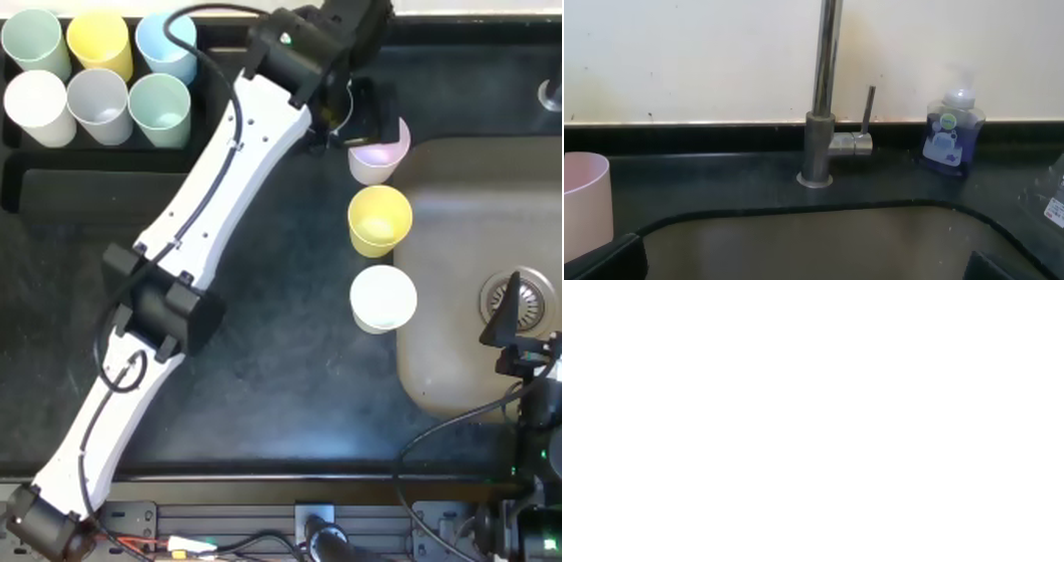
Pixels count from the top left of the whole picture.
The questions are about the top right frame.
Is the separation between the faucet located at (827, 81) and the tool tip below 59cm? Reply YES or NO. YES
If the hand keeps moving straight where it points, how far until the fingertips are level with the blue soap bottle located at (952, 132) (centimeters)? 35.8
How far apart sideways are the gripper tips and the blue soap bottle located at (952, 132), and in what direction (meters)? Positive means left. -0.206
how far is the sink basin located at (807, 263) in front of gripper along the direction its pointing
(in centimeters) 21.7
